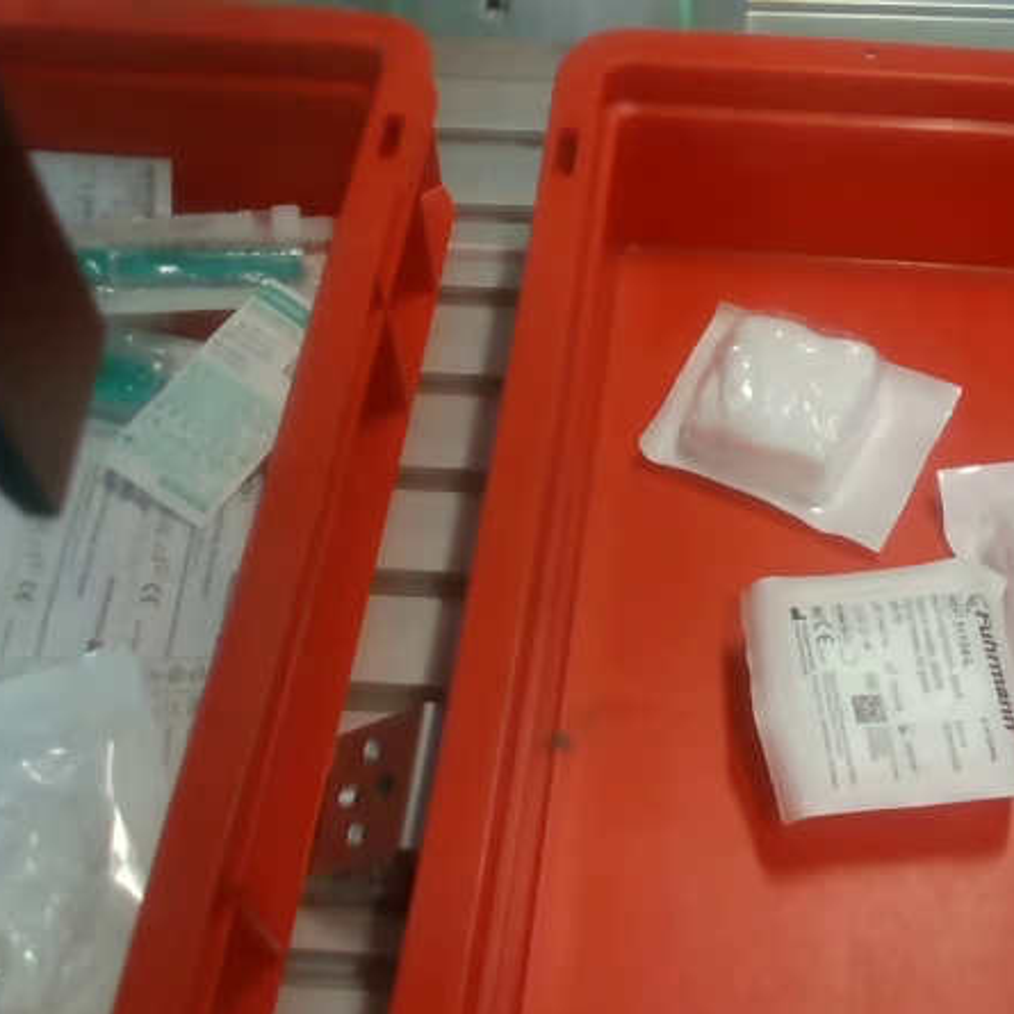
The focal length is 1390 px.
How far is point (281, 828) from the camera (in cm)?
36.0
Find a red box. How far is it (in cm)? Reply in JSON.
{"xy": [625, 933], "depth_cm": 37.4}
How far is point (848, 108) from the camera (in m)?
0.445
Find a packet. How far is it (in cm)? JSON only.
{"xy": [794, 415], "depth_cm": 42.9}
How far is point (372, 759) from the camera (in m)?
0.378
